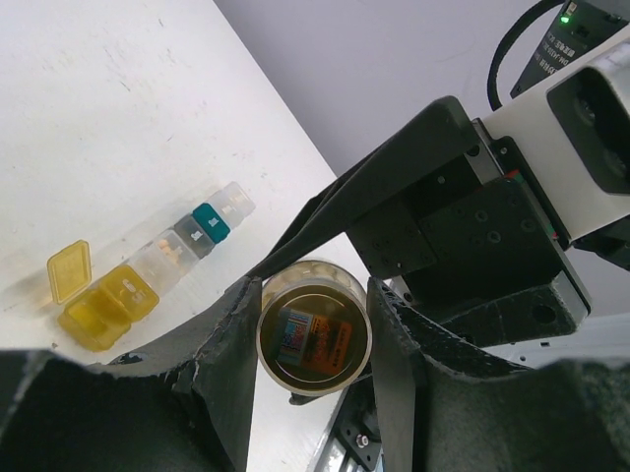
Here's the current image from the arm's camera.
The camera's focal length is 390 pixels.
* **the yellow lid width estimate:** 2.9 cm
